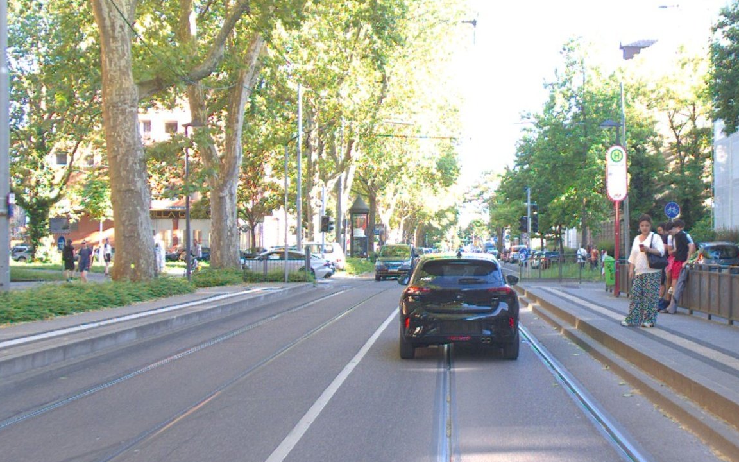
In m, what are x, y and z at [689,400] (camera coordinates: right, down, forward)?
(2.93, 1.48, 9.23)

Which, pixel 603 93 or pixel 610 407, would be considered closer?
pixel 610 407

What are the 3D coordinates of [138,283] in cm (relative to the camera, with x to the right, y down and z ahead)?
(-565, 124, 2627)

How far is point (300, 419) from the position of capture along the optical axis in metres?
9.34

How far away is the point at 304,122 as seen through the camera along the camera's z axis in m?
62.2

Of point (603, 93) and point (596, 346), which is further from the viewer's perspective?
point (603, 93)

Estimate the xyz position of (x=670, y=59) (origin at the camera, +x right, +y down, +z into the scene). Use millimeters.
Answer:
(22241, -12080, 74926)

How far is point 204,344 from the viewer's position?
57.1 feet

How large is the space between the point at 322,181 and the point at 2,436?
5453cm

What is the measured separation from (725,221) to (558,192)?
26.7m

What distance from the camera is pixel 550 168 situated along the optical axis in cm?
6301

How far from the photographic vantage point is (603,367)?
13.1 meters

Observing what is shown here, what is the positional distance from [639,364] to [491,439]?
4.48 meters

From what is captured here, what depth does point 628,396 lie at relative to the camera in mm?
10557

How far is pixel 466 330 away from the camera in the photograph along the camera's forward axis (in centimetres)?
1369

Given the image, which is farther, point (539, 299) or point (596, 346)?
point (539, 299)

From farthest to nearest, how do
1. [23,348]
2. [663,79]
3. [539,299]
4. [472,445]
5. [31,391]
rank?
[663,79], [539,299], [23,348], [31,391], [472,445]

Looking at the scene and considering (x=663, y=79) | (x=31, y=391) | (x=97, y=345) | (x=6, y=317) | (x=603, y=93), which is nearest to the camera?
(x=31, y=391)

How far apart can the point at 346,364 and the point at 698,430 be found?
20.2 feet

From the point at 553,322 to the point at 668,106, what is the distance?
5151cm

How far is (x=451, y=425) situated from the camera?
9.06 meters

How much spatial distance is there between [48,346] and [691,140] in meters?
61.1

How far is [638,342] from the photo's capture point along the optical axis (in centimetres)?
1305
